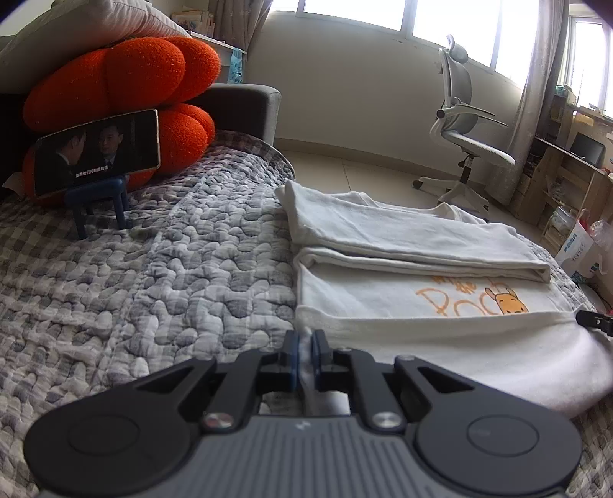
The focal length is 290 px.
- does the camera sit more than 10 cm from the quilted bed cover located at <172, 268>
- Yes.
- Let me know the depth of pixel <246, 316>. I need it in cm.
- 18.6 cm.
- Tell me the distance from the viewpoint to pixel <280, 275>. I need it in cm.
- 22.2 cm.
